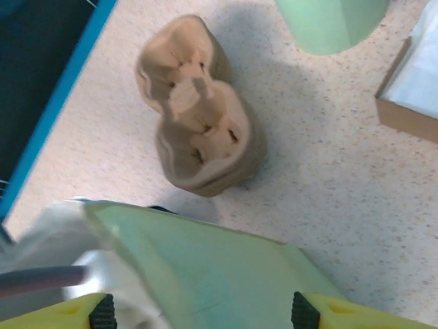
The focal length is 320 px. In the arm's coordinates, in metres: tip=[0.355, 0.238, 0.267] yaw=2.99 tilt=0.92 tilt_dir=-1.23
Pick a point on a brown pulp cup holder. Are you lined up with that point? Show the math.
Brown pulp cup holder: at (201, 127)
Going straight down, the gripper lands at: (346, 296)
Gap right in the picture ≈ -0.123 m
Gap up in the picture ≈ 0.185 m
Picture right, in the arm's axes = (cos(yaw), sin(yaw)) = (cos(2.99), sin(2.99)) = (-0.989, 0.151)
Picture up, in the arm's axes = (-sin(yaw), cos(yaw)) = (-0.151, -0.989)
Move = gap right * picture right + gap up * picture up = -0.123 * (-0.989, 0.151) + 0.185 * (-0.151, -0.989) = (0.094, -0.202) m
Target = tip + move = (0.355, 0.238) + (0.094, -0.202) = (0.449, 0.036) m
Length of the move = sqrt(0.094^2 + (-0.202)^2) = 0.223 m
Lined up (within 0.02 m)? 0.223 >= 0.02, so no
